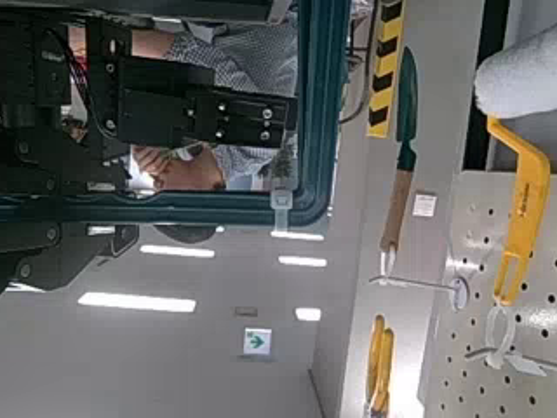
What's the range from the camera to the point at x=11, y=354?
315 centimeters
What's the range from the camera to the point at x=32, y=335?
324 centimeters
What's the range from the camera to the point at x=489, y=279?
37 centimeters
